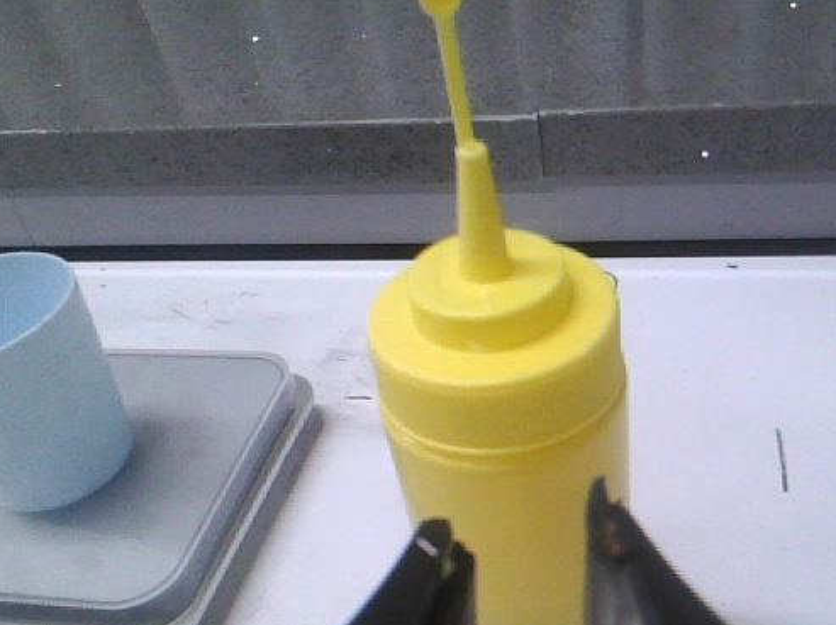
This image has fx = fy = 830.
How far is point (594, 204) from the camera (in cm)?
49.5
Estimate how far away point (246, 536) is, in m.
0.349
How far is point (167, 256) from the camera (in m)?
0.560
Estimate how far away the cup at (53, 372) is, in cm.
32.1
